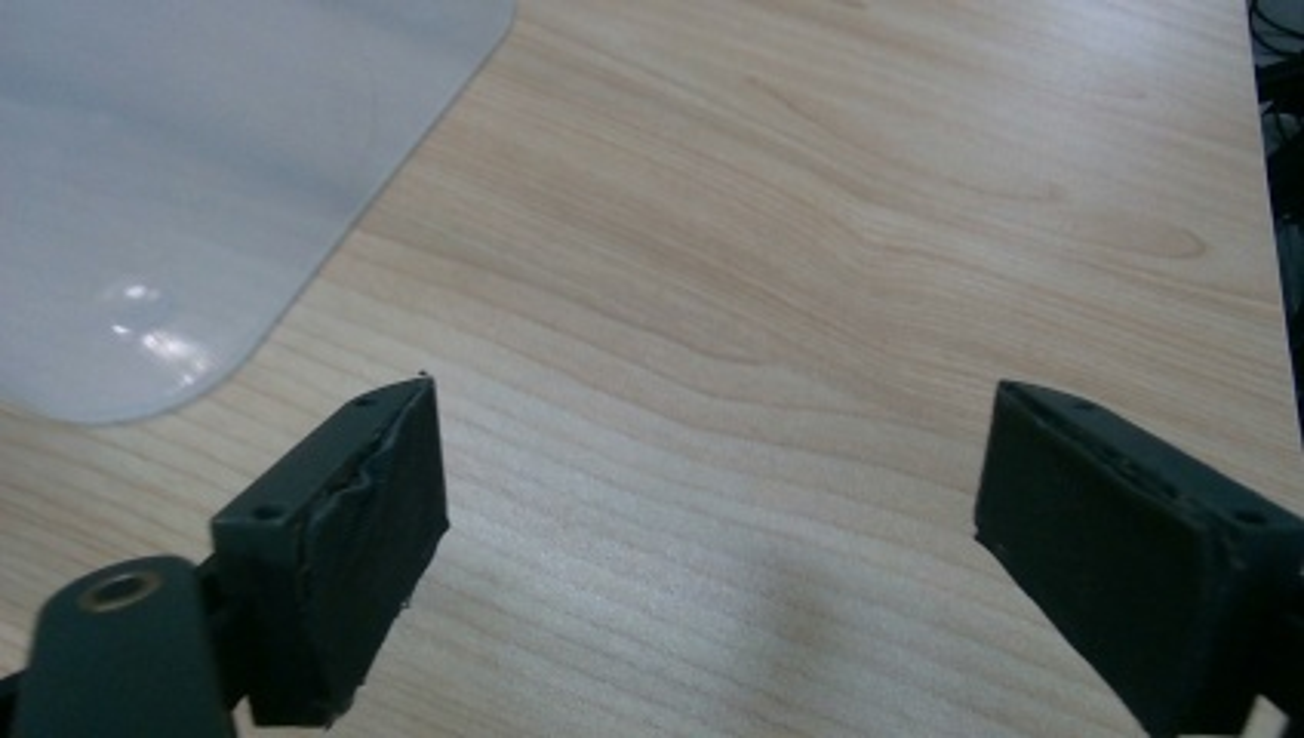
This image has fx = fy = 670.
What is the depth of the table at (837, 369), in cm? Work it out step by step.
True size ~ 25.2 cm
Endpoints: (238, 369), (1287, 369)
Size in the image = 1287 - 238 = 1049 px
Distance from the camera = focal length * true size / size in the image = 670 * 25.2 / 1049 = 16.1 cm
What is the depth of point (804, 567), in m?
0.133
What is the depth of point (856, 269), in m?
0.171
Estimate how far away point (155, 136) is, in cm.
16.7
